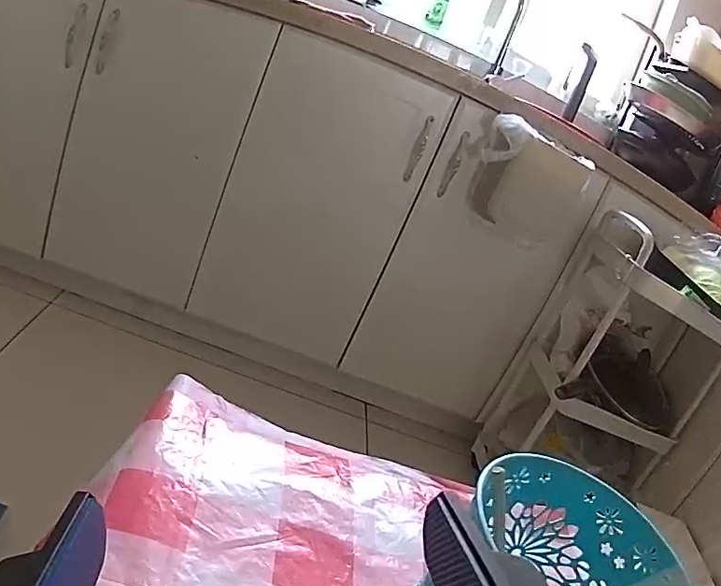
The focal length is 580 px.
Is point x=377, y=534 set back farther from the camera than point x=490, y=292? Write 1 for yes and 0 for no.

0

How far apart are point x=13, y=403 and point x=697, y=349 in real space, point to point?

143.9 cm

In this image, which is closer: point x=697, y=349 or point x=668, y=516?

Point x=668, y=516

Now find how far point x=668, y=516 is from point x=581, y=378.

34.2 cm

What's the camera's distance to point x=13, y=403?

88.0 cm

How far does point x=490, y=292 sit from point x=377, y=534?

90.8 cm

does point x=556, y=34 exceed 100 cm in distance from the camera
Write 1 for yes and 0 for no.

1

